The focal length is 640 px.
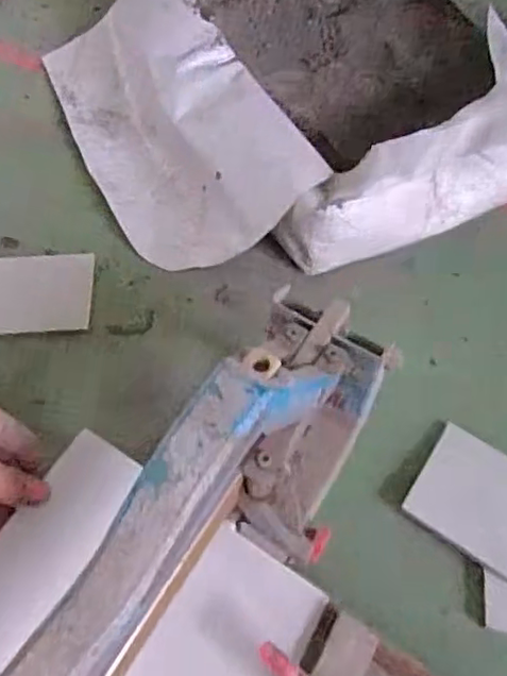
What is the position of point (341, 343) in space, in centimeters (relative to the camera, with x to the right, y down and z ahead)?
(6.6, 0.1, 49.7)

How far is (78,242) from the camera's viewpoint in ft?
2.400

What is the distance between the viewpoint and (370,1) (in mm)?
946

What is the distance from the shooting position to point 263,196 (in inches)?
27.76

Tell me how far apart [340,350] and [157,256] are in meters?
0.305

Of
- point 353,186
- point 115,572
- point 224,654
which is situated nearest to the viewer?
point 115,572

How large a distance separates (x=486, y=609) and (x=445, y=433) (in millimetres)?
141

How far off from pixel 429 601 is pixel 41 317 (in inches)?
17.23

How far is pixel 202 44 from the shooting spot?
787mm

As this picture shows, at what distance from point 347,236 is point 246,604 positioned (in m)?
0.361

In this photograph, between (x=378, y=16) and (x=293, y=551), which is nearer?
(x=293, y=551)

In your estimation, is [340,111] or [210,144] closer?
[210,144]

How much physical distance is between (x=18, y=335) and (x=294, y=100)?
0.506 m

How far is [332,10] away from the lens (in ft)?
3.055

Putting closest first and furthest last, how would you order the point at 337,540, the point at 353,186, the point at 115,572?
1. the point at 115,572
2. the point at 337,540
3. the point at 353,186

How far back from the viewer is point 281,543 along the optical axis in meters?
0.528

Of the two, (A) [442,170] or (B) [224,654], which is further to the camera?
(A) [442,170]

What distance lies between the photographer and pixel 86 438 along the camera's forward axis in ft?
1.811

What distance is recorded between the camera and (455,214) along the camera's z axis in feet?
2.418

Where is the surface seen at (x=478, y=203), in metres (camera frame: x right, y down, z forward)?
(0.266, -0.162, 0.754)

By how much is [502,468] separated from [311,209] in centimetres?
29.1

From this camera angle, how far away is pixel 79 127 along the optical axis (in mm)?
839

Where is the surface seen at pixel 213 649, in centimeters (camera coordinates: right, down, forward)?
(-2.9, 21.0, 48.4)
